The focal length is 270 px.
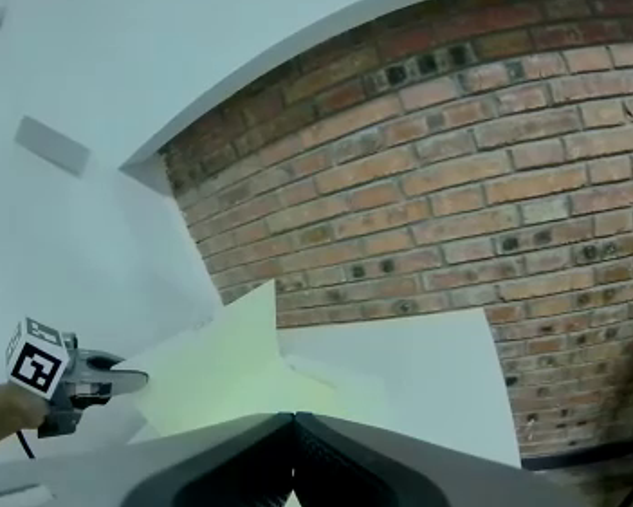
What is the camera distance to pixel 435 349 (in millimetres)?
532

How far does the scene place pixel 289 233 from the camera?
732 mm

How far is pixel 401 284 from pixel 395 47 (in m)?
0.54

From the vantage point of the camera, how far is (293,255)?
2.462 ft

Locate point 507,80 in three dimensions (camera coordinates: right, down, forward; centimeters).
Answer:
(38.2, -35.4, 44.6)

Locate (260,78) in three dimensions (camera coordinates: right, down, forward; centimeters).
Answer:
(-13.2, -43.4, 61.2)

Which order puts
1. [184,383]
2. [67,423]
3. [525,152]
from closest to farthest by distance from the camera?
[67,423]
[184,383]
[525,152]

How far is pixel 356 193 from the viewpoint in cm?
63.6

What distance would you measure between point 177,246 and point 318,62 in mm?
663

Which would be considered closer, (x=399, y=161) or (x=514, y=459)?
(x=514, y=459)

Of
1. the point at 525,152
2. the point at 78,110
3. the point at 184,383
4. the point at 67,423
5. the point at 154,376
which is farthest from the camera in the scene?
the point at 78,110

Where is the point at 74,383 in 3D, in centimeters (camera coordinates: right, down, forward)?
(-30.6, 15.8, 24.7)

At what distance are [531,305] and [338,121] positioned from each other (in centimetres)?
62.9

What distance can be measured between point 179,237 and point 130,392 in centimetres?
60.9

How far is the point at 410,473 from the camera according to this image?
0.06m

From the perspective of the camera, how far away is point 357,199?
63.9 centimetres

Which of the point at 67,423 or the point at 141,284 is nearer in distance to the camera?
the point at 67,423

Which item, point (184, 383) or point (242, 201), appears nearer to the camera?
point (184, 383)

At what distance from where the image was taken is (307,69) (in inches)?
22.55

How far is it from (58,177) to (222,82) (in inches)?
24.09

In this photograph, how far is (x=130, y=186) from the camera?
0.72 meters

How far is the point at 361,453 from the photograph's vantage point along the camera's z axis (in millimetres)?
69

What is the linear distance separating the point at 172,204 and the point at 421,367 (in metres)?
0.85
